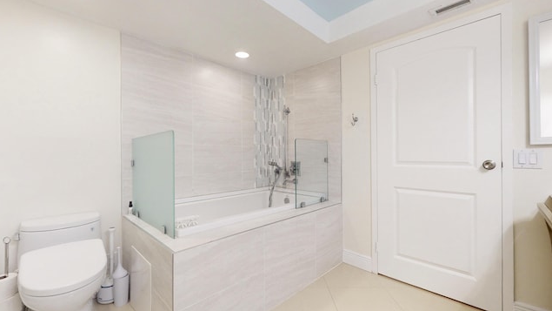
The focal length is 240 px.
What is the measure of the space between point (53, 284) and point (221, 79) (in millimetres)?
2164

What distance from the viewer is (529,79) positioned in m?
1.49

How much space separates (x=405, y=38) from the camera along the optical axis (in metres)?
2.04

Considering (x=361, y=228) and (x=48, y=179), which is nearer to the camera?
(x=48, y=179)

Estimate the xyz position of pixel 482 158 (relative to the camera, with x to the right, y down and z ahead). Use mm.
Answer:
(1462, 24, 1697)

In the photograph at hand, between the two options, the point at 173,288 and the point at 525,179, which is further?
the point at 525,179

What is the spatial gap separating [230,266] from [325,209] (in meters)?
1.10

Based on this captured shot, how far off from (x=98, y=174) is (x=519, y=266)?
10.1 feet

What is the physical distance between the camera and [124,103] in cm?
203

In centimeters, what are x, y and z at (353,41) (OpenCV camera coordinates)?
(71, -105, 220)

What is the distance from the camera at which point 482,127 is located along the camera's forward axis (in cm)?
169

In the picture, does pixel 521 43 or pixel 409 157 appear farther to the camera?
pixel 409 157

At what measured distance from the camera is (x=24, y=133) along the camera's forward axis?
1.61 meters

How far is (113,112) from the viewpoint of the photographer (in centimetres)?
197

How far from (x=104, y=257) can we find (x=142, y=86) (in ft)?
4.60

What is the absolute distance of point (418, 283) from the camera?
198cm

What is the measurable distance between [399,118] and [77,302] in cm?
254

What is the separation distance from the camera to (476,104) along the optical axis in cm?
172

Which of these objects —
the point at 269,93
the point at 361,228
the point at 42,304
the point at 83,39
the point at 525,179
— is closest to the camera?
the point at 42,304

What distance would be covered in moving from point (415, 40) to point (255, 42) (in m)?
1.38

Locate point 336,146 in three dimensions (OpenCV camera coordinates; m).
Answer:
(0.65, -0.09, 2.54)

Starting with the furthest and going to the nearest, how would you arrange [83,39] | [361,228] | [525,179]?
[361,228]
[83,39]
[525,179]

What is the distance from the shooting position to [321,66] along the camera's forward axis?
269 cm
